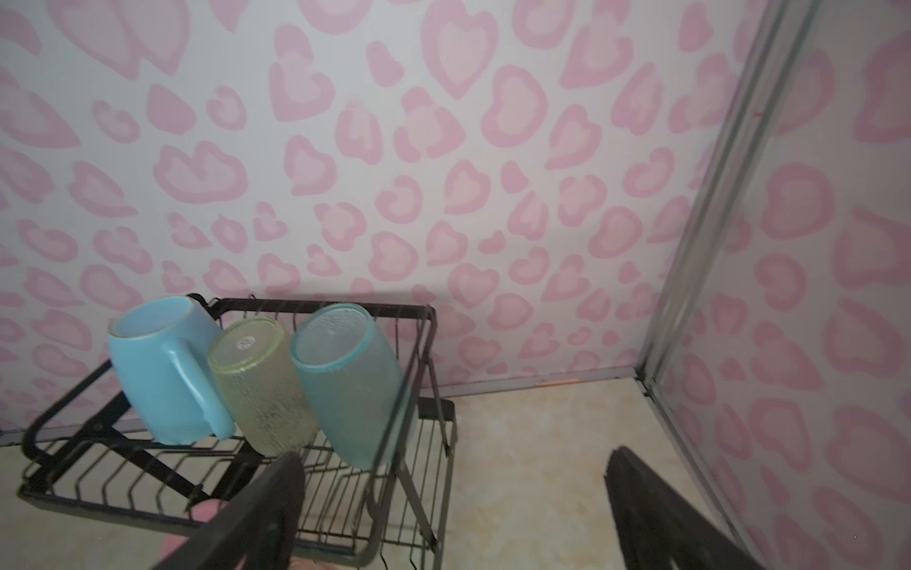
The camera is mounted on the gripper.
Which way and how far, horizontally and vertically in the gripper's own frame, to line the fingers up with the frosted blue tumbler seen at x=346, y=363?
6.7 cm left, 4.6 cm down
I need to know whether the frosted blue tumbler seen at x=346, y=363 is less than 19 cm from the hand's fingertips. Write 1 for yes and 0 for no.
1
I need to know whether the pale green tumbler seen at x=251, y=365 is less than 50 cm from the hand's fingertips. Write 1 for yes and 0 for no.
1
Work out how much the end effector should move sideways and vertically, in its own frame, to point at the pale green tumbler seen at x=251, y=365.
14.7 cm left, 6.7 cm down
